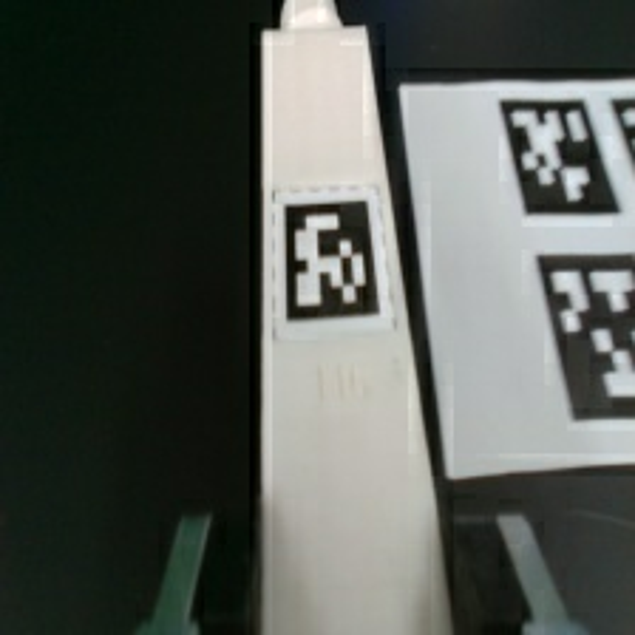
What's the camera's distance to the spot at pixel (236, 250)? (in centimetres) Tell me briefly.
Roughly 20.3 centimetres.

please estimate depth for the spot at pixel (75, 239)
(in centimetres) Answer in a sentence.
The camera is 20.4 centimetres from the spot at pixel (75, 239).

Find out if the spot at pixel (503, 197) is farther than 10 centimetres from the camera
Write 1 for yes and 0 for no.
1

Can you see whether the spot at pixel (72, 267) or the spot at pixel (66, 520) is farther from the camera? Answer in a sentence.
The spot at pixel (72, 267) is the farther one.

